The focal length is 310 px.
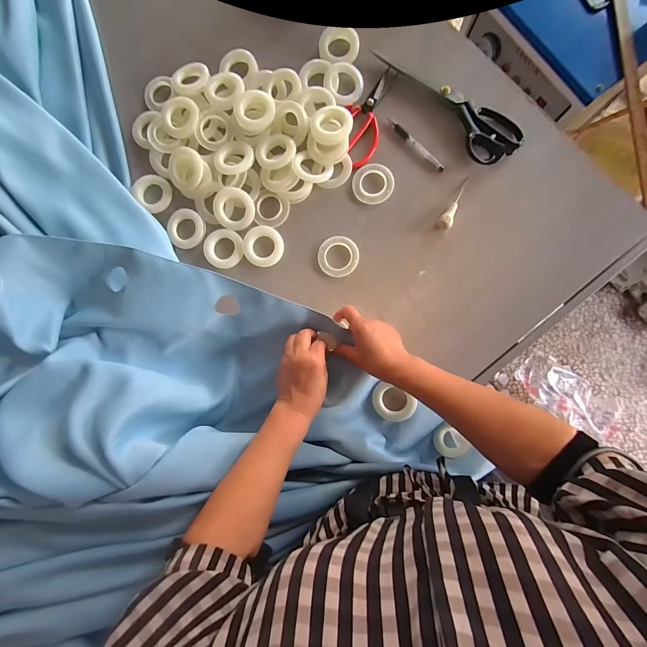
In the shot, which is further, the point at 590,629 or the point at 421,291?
the point at 421,291

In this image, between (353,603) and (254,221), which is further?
(254,221)

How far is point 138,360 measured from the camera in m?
0.496

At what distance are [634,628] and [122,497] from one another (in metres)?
0.465

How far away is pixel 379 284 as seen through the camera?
53.2 cm

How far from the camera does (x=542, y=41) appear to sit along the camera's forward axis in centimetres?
69.3

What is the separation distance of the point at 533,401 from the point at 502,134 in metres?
1.119

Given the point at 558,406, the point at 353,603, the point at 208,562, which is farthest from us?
the point at 558,406

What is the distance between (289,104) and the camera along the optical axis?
52.4cm

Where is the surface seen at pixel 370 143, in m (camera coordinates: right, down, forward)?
(0.081, -0.313, 0.535)

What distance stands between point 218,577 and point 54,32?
957 mm

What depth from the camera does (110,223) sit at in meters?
0.521

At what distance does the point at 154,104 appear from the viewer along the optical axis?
584 millimetres

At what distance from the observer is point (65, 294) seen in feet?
1.561

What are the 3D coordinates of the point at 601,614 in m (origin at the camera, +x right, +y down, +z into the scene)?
(0.151, 0.158, 0.168)

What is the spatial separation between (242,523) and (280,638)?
0.184m

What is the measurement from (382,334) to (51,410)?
0.459 metres

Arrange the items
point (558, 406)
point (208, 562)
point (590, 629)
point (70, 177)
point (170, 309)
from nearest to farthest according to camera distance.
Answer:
point (590, 629), point (208, 562), point (170, 309), point (70, 177), point (558, 406)

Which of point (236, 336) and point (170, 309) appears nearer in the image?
point (170, 309)

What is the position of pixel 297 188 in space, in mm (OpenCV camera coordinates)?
(-45, -234, 535)

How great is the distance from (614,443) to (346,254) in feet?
4.840

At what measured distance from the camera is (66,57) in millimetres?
593

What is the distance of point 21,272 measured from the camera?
430 mm
